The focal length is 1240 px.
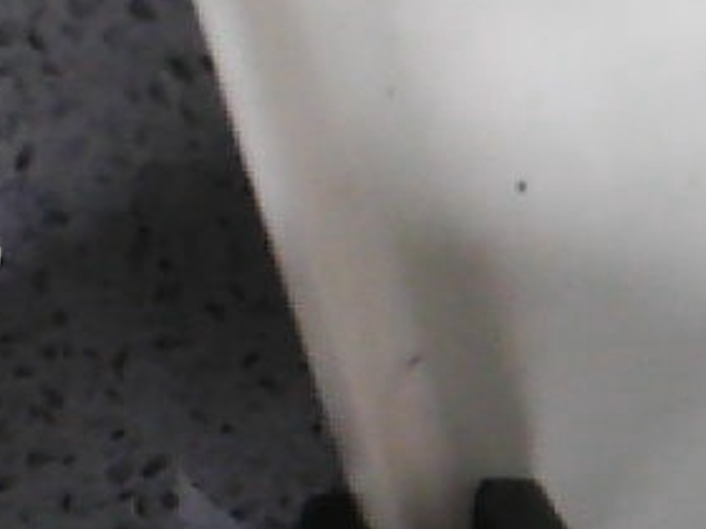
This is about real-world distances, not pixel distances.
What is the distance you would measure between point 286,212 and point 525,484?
0.035 metres

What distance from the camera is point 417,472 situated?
5.02 inches

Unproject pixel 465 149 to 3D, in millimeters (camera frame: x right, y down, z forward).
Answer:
(11, -11, 119)

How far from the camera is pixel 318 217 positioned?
0.398 ft

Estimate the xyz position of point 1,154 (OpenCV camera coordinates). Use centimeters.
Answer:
(-3.4, -1.1, 12.3)

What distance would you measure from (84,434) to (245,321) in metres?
0.021

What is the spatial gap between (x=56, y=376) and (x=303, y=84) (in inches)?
1.55

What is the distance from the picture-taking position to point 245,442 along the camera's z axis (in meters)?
0.130

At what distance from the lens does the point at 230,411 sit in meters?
0.129

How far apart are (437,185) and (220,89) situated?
0.023 metres

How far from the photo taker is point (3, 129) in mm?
122

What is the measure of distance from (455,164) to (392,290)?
14 millimetres

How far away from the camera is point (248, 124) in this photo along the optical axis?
4.74 inches

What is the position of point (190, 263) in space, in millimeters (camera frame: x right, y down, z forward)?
(-16, 0, 125)

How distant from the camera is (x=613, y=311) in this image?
123 mm

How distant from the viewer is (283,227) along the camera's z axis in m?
0.123

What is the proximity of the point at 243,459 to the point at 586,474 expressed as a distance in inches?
1.40

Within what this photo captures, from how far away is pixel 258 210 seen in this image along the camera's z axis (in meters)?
0.123
